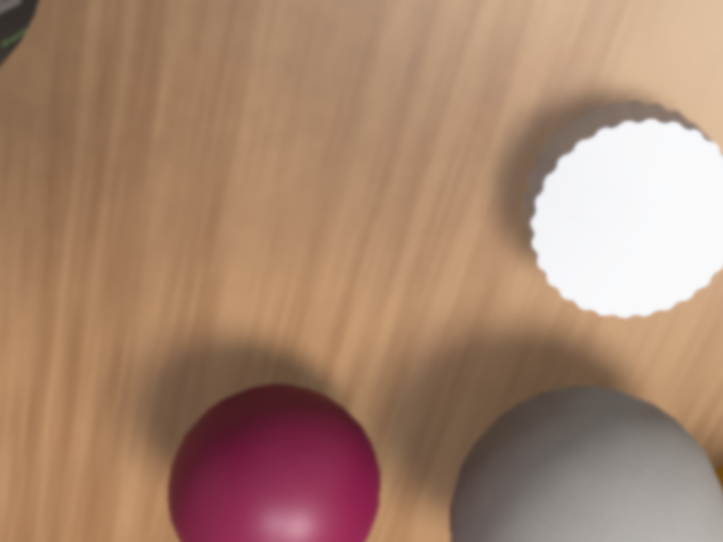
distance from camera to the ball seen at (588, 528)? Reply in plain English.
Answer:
Looks like 15.3cm.
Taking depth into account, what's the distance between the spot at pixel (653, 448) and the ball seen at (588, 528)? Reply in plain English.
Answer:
Somewhere around 2.0cm.
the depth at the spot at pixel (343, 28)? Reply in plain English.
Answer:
Depth: 16.8cm.
